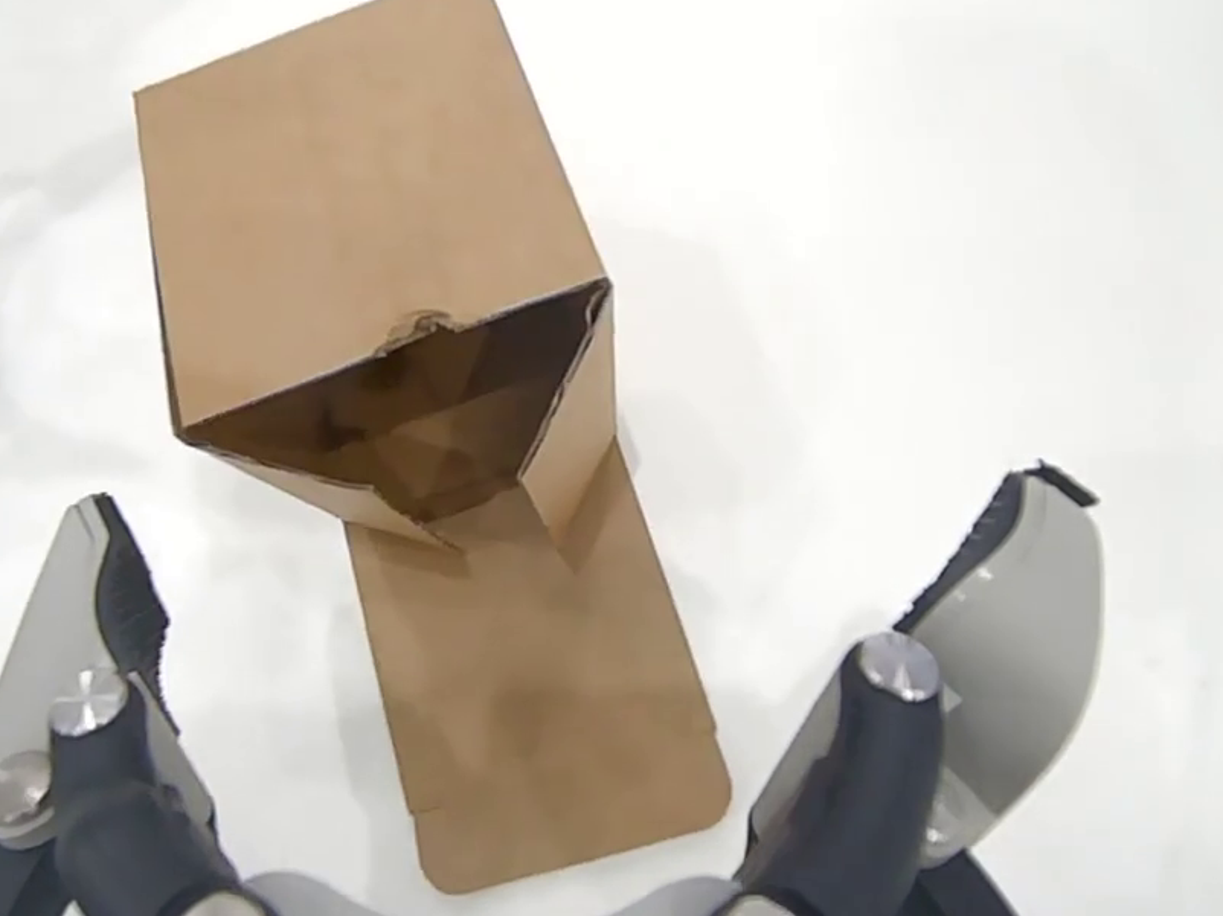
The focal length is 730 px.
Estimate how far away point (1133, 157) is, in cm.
19.5
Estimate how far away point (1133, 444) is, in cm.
17.6
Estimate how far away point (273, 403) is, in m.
0.131
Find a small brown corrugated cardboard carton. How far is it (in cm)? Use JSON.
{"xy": [383, 287], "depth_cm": 13.0}
